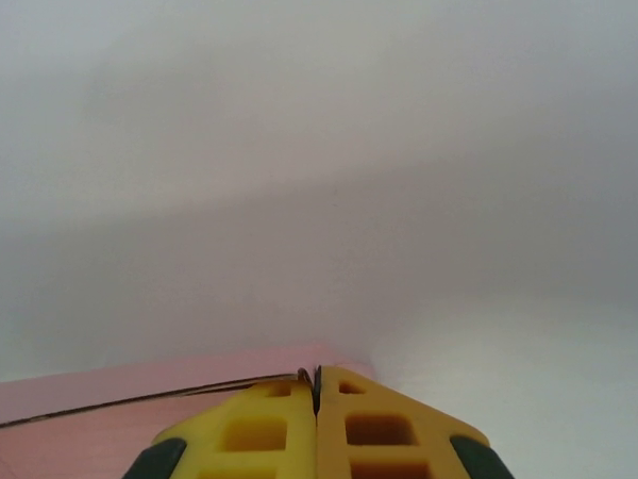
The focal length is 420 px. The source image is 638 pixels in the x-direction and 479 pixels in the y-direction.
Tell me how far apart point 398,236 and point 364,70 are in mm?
97

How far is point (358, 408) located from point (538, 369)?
0.15 metres

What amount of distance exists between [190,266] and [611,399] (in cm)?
21.4

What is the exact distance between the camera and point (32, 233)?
24.9 cm

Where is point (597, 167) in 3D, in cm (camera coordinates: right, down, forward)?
(13.8, -3.6, 20.5)

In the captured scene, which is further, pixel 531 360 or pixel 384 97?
pixel 384 97

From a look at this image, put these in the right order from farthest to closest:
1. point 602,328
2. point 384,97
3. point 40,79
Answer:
point 40,79 > point 384,97 > point 602,328

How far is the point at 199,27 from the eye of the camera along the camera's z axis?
25.7 cm

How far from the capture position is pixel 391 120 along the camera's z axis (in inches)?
8.89

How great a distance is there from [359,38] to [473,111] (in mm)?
78

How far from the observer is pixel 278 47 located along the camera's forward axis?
245 millimetres

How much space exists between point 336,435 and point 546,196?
0.18 metres

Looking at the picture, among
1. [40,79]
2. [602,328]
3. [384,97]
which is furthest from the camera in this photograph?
[40,79]

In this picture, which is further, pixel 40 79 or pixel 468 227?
pixel 40 79

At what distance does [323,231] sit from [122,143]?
0.14m

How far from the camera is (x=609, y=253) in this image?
0.647 ft

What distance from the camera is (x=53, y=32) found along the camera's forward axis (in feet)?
0.90

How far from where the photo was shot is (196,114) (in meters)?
0.25

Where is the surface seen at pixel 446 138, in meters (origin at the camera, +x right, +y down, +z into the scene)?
(0.067, -0.053, 0.219)

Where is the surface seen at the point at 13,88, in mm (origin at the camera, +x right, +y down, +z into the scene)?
(-204, -101, 271)

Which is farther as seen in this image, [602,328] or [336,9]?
[336,9]

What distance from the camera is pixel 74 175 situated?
0.824 ft

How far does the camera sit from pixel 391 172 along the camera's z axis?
0.724 ft
